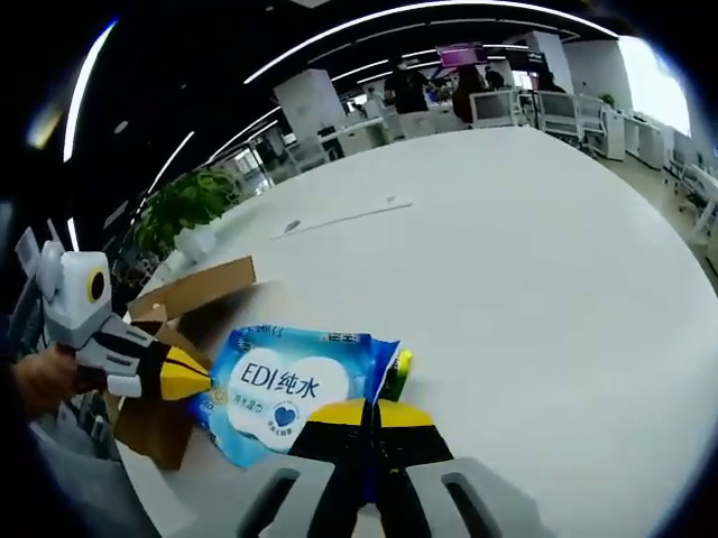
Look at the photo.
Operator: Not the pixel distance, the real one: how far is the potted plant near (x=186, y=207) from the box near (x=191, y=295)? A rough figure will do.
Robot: 523mm
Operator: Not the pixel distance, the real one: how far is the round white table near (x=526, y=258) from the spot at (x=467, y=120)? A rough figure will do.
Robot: 2362mm
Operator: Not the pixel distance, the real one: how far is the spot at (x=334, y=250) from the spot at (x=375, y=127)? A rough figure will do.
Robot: 3129mm
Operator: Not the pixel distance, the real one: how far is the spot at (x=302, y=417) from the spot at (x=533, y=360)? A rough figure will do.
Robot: 158mm
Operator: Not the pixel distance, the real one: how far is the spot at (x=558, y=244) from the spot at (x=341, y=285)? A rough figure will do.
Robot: 244mm
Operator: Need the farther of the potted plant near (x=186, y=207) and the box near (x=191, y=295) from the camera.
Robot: the potted plant
